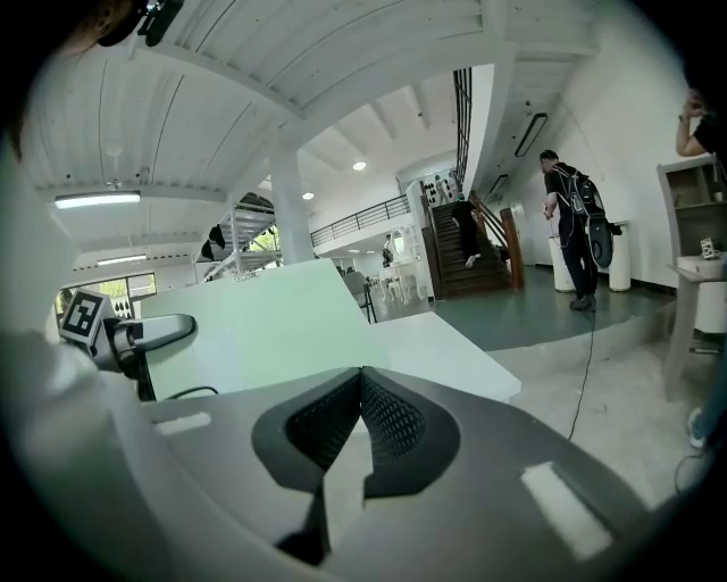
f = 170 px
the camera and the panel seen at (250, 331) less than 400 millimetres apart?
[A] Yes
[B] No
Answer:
[A] Yes
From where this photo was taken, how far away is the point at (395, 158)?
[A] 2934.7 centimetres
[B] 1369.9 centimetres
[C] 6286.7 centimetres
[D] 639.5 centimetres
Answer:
[D] 639.5 centimetres
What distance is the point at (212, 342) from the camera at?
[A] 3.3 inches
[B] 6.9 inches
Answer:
[B] 6.9 inches
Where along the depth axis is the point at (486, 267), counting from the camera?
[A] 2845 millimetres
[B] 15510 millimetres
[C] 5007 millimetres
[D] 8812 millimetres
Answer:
[A] 2845 millimetres
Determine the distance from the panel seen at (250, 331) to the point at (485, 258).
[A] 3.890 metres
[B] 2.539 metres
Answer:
[A] 3.890 metres
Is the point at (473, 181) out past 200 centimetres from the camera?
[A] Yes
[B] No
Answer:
[A] Yes
